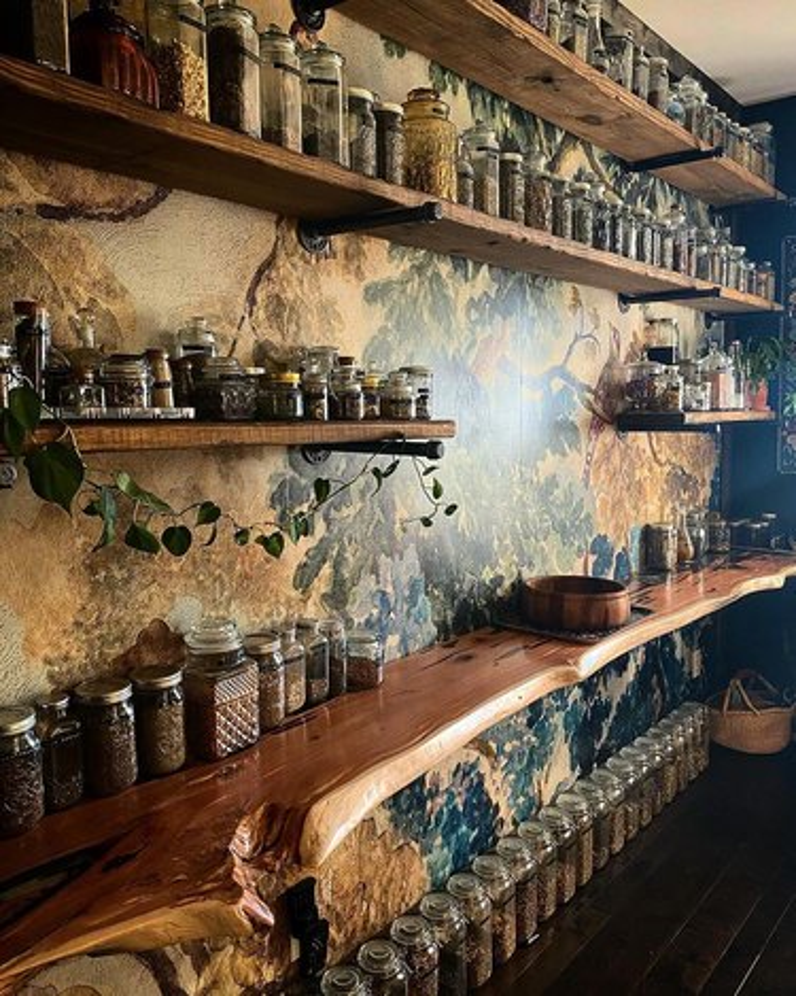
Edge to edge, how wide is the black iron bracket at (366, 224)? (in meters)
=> 0.03 m
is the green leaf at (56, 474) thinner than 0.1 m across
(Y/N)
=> Y
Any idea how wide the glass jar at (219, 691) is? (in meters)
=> 0.11 m
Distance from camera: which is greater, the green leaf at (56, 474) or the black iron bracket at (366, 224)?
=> The black iron bracket
